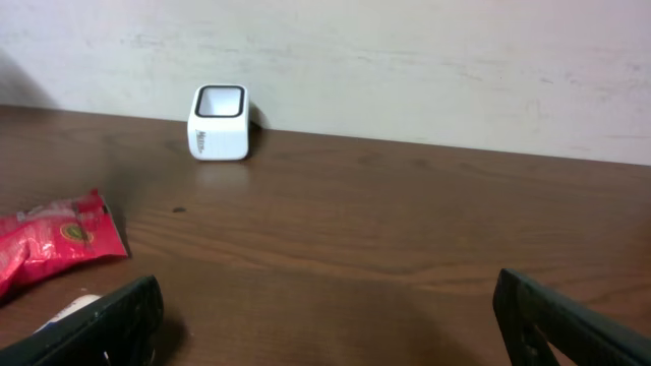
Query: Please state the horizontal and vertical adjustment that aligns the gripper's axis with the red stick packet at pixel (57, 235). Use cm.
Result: left by 23.6 centimeters / down by 9.3 centimeters
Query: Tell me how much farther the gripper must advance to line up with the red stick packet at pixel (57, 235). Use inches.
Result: 6.7 inches
